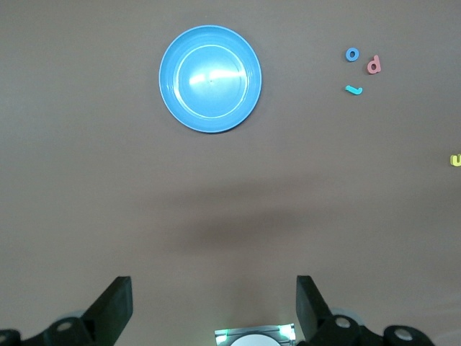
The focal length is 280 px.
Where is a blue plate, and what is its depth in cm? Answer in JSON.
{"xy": [210, 79], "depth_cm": 55.3}
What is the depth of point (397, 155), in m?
0.586
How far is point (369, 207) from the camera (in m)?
0.609
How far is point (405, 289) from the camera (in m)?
0.649
